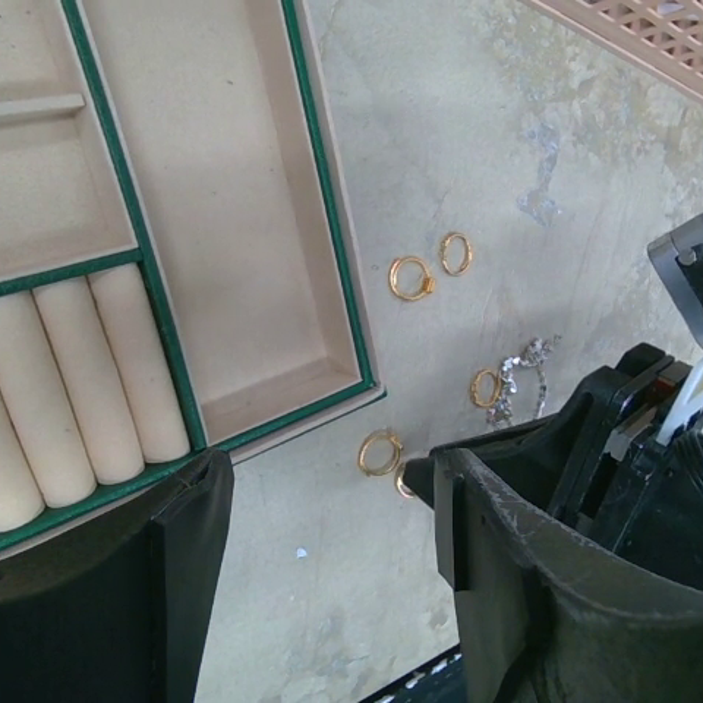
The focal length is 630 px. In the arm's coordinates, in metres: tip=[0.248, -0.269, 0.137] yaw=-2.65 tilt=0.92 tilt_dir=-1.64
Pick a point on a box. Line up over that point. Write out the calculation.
Box: pixel (25, 145)
Where the gripper would land: (215, 412)
Offset right in the picture ≈ -0.054 m
Offset up in the picture ≈ 0.080 m
Picture right, in the arm's axes = (cos(yaw), sin(yaw)) = (cos(-2.65), sin(-2.65)) = (-0.882, -0.472)
Picture up, in the arm's axes = (-sin(yaw), cos(yaw)) = (0.472, -0.882)
Move = offset right × picture right + offset up × picture up = -0.054 × (-0.882, -0.472) + 0.080 × (0.472, -0.882) = (0.085, -0.045) m
Target = tip + move = (0.248, -0.269) + (0.085, -0.045) = (0.333, -0.314) m
Distance to move = √(0.085² + (-0.045)²) = 0.096 m
Lined up before moving (within 0.02 m)? 0.096 ≥ 0.02, so no
